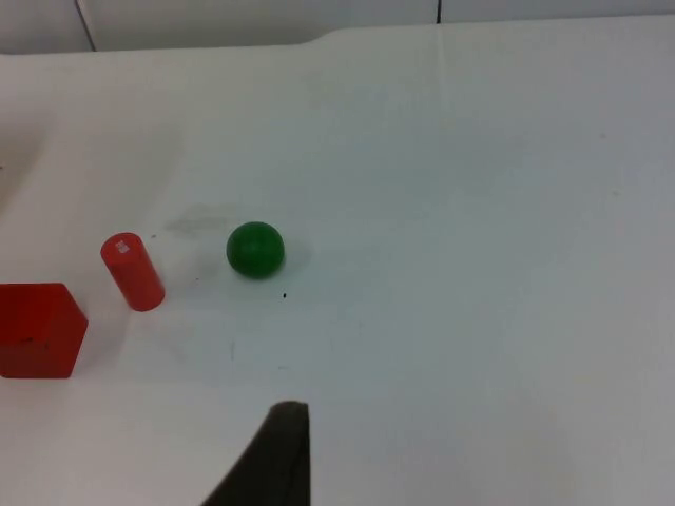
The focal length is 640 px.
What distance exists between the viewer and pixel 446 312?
0.47 meters

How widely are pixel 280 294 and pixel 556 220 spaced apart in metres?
0.23

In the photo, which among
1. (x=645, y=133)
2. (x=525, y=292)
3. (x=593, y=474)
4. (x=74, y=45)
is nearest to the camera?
(x=593, y=474)

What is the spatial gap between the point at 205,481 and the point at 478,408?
0.587 feet

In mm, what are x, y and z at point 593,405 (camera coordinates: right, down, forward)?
(165, 86, 416)

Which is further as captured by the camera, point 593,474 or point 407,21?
point 407,21

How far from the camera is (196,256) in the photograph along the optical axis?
523 mm

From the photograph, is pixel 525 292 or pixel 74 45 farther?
pixel 74 45

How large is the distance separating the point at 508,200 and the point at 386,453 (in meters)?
0.25

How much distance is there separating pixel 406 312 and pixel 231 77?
1.183 feet

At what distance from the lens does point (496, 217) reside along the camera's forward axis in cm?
53.2

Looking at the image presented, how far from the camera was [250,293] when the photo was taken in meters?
0.49

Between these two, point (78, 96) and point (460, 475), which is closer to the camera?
point (460, 475)

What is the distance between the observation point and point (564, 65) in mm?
669

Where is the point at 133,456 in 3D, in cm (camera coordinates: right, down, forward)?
(-12.9, 11.8, 41.2)

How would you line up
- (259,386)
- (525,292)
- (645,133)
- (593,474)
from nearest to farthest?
1. (593,474)
2. (259,386)
3. (525,292)
4. (645,133)

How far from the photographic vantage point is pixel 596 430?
1.328ft

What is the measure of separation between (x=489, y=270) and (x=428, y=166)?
131 mm

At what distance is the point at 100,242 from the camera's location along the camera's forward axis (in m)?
0.54

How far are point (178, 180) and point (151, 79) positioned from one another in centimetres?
17.4

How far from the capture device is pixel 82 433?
0.42m

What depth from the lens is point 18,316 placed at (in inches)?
16.95

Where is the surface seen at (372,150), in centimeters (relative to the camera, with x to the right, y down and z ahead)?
(3.4, -11.3, 59.9)
